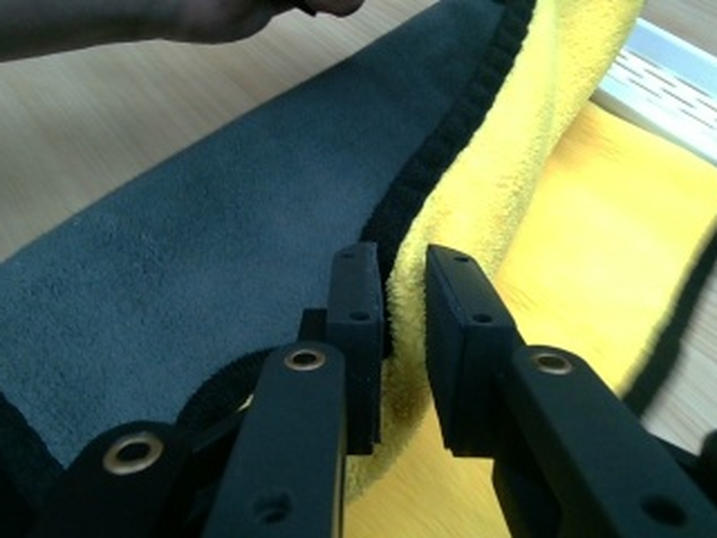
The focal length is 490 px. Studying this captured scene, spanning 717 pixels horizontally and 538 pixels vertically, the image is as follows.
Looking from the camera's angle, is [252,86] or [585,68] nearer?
[585,68]

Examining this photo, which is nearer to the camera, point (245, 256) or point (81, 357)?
point (81, 357)

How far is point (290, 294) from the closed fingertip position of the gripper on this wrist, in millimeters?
70

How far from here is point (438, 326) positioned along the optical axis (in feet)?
0.295

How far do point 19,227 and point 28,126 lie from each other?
0.062 metres

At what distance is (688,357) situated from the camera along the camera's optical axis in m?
0.180

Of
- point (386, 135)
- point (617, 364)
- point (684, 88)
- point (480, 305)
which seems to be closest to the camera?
point (480, 305)

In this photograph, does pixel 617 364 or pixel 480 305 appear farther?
pixel 617 364

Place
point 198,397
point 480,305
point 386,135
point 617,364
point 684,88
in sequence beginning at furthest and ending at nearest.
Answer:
point 684,88 → point 386,135 → point 617,364 → point 198,397 → point 480,305

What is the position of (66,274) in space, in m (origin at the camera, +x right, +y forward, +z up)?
(-0.101, 0.167, -0.002)

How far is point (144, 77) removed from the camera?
25.0cm

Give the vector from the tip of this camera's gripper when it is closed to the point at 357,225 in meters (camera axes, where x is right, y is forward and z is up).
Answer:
(-0.010, 0.082, 0.024)

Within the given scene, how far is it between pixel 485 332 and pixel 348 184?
0.140m

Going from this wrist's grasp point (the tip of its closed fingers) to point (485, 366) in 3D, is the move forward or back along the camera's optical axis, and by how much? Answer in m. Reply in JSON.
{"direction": "back", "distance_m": 0.036}

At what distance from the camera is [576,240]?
0.676 feet

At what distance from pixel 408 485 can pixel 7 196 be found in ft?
0.622

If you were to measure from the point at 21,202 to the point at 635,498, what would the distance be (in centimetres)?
22.5

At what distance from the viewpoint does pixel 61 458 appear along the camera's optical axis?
0.134m

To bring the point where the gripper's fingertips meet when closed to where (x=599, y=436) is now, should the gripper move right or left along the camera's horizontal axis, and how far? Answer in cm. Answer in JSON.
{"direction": "right", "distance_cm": 1.8}

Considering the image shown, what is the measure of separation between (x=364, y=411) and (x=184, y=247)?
124mm

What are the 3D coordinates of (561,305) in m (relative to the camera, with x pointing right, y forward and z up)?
(0.078, 0.186, -0.014)

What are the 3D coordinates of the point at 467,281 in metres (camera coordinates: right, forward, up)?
(0.020, 0.090, -0.002)

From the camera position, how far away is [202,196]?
7.67 inches

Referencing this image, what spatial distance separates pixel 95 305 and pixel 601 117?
0.820 feet

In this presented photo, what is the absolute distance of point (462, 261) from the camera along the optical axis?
0.100 m

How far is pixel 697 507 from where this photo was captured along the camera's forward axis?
0.149 feet

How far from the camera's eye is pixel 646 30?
280 millimetres
